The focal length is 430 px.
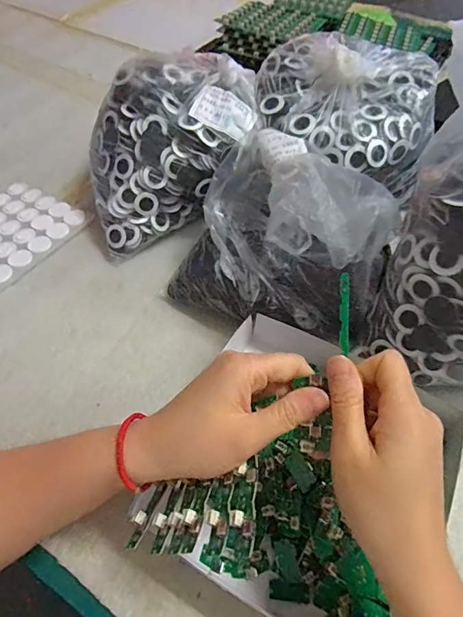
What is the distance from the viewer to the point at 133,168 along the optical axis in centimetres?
47.8

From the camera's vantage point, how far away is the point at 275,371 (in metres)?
0.284

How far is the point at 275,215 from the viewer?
15.83 inches

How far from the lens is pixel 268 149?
16.73 inches

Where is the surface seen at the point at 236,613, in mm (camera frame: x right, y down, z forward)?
(4, 222, 316)

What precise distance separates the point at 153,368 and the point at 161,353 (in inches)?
0.78

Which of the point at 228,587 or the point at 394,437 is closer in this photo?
the point at 394,437

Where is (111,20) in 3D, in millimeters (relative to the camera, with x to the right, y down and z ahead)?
(-246, -594, 895)

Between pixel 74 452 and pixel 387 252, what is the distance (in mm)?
320

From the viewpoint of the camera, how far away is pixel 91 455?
0.975ft

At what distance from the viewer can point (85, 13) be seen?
91.0 centimetres

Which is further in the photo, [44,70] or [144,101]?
[44,70]

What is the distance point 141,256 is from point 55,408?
202mm

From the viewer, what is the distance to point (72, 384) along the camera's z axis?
42.2cm

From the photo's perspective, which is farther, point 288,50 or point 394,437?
point 288,50

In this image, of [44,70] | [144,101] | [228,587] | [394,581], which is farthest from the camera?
[44,70]

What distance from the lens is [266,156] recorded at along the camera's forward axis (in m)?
0.426

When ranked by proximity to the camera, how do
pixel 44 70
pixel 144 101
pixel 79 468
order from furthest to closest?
pixel 44 70
pixel 144 101
pixel 79 468

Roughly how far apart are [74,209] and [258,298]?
287 millimetres

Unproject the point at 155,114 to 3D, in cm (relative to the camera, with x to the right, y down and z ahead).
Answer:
(-8.0, -20.4, 45.7)

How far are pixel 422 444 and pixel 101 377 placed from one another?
300 millimetres

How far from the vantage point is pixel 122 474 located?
0.900 feet

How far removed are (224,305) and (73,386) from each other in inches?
6.60
